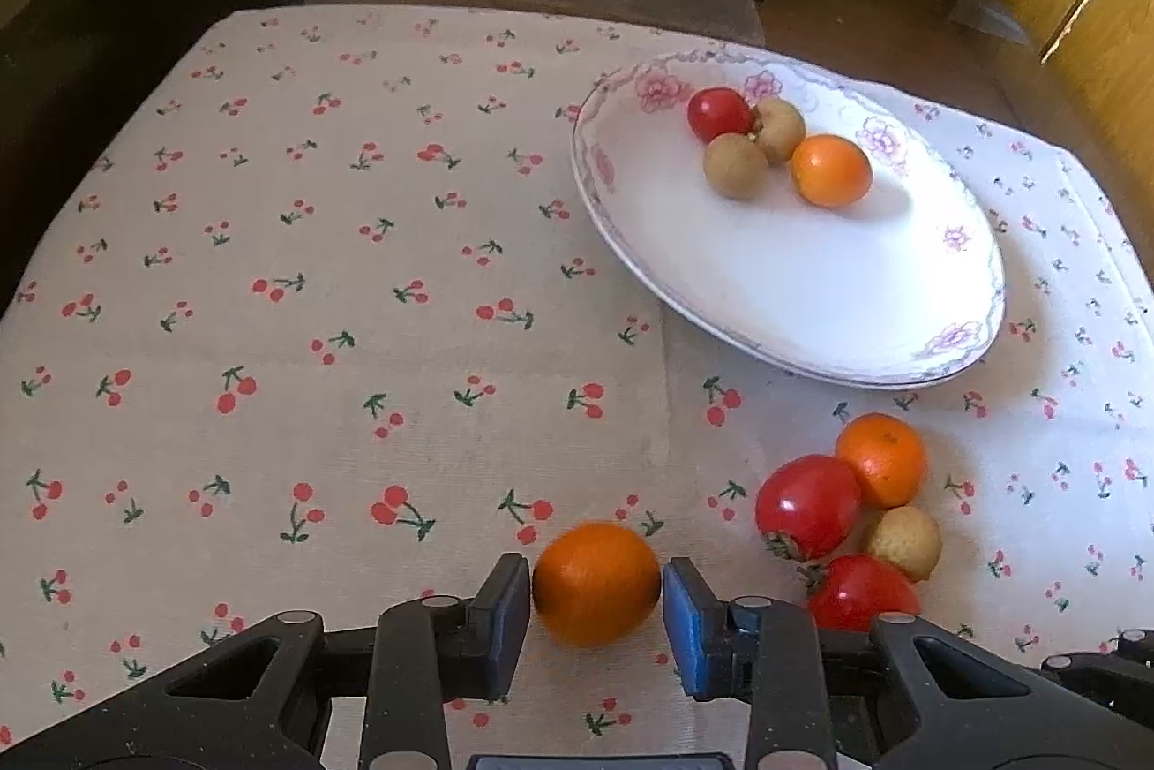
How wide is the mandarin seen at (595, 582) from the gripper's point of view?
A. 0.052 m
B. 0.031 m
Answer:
B
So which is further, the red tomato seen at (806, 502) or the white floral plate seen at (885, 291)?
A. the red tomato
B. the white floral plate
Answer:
B
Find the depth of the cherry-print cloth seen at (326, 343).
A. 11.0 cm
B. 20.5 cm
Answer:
B
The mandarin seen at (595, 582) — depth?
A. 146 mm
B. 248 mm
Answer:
A
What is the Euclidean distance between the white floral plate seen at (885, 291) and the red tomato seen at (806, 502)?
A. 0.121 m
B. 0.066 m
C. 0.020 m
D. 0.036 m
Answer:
A
